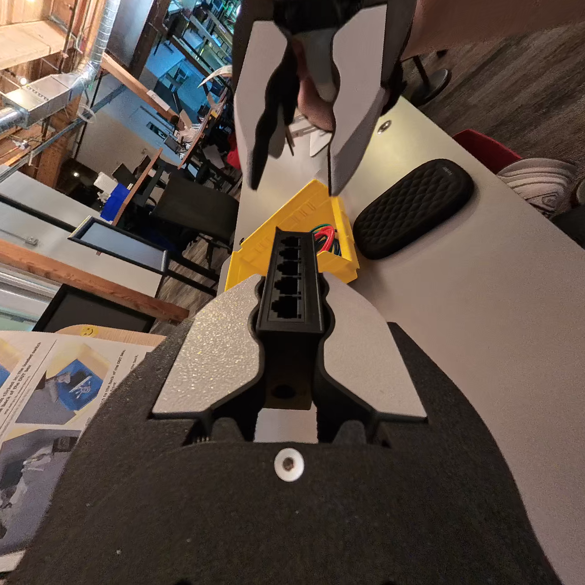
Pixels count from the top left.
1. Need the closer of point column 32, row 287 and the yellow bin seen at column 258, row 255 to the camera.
yellow bin seen at column 258, row 255
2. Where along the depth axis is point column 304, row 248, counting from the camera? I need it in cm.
13
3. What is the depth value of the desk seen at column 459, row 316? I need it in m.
0.29
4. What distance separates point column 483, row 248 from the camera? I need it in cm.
30
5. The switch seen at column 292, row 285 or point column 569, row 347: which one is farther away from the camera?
point column 569, row 347
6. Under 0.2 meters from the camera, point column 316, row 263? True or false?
True
